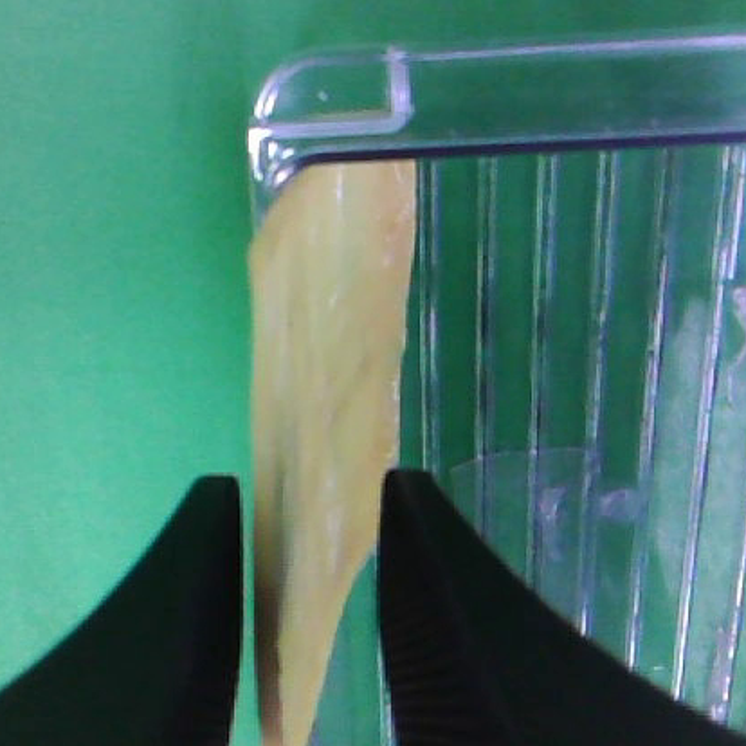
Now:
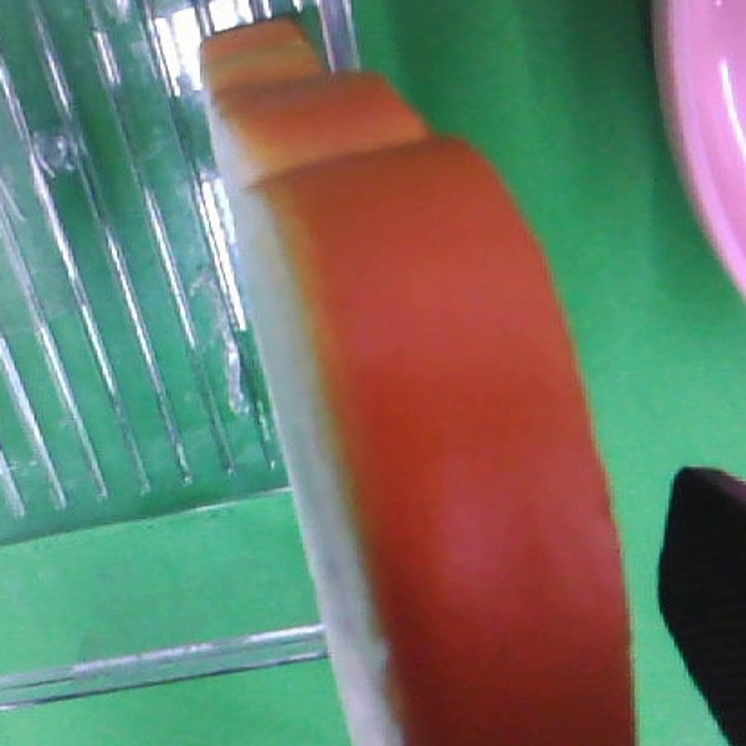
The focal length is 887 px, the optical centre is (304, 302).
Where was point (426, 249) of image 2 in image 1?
out of view
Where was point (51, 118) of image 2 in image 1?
[629, 472]
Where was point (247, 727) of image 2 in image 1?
out of view
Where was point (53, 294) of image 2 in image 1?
hidden
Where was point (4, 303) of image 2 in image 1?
hidden
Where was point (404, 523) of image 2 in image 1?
out of view
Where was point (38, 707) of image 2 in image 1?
out of view
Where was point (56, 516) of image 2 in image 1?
out of view
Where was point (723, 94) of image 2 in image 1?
out of view
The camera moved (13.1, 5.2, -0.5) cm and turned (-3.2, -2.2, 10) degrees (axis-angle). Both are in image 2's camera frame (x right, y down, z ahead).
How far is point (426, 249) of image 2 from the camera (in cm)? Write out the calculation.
Match in image 1: out of view, so can't triangulate
Depth ≈ 7.2 cm
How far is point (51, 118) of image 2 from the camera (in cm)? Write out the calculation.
Match in image 1: (629, 472)
Lens distortion: small
With the camera's turn undone = (629, 472) rotated by (3.2, 2.2, -10) degrees = (686, 361)
Disparity in x = 686 - 51 = 635 px
Pixels from centre = 686 - 304 = 382 px
Depth = (focal length · move right - pixels from centre · move ahead) / disparity = (887 · 13.1 - 382 · (-0.5)) / 635 = (11619.7 - (-191)) / 635 = 11810.7 / 635 = 18.6 cm
